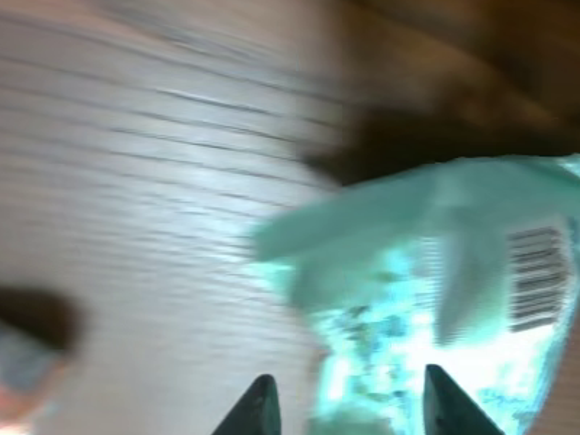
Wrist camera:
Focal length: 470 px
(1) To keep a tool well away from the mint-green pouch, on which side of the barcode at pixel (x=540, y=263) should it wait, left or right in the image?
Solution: Right
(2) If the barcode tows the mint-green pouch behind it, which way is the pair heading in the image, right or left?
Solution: Right
